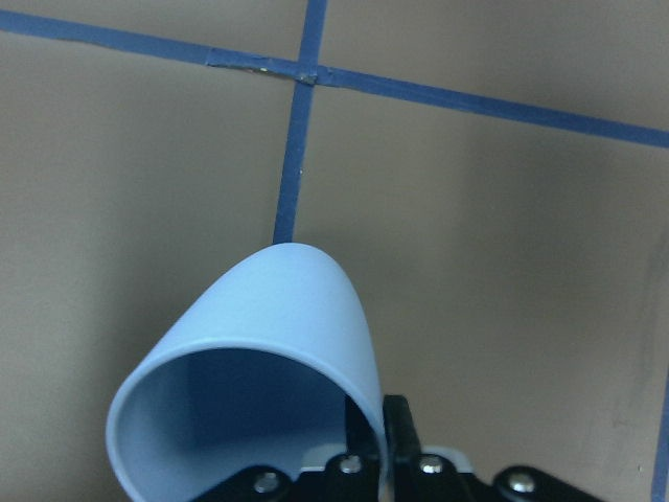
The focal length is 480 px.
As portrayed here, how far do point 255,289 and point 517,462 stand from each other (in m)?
0.203

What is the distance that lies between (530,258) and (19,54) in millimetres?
280

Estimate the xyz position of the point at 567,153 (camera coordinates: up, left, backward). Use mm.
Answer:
(55, -128, -271)

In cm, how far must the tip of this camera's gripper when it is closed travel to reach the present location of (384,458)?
2.8

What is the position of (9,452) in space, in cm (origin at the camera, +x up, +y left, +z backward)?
(-9.9, 16.1, -23.4)

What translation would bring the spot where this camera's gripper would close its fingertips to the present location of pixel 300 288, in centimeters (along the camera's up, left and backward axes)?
(4.5, 2.5, -0.8)

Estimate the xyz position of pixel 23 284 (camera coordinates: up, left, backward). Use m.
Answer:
(-0.017, 0.152, -0.233)

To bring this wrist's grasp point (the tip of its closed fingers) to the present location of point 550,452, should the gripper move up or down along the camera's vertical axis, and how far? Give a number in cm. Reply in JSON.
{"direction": "down", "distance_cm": 5.8}

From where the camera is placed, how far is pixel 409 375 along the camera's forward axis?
26.3 cm

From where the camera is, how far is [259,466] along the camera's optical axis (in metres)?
0.110

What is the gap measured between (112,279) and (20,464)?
10.1 cm

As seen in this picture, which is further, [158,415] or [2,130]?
[2,130]

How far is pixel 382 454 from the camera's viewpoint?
0.131m

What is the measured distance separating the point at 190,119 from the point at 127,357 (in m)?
0.123

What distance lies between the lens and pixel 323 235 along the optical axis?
0.253 m

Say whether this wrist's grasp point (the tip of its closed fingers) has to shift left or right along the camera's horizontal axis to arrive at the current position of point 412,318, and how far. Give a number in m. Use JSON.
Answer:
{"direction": "right", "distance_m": 0.028}

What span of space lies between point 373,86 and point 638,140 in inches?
6.21

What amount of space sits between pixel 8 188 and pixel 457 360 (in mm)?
243

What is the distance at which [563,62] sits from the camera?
0.884 feet

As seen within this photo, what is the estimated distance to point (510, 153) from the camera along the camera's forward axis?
0.875ft

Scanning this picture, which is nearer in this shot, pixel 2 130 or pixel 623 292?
pixel 2 130

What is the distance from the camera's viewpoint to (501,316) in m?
0.269

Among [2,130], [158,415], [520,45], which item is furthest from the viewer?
[520,45]

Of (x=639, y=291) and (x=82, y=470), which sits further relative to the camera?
(x=639, y=291)

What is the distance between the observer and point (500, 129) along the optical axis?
265 mm

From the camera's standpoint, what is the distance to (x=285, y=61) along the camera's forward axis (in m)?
0.247

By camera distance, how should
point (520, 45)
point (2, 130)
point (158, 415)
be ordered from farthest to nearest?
point (520, 45)
point (2, 130)
point (158, 415)
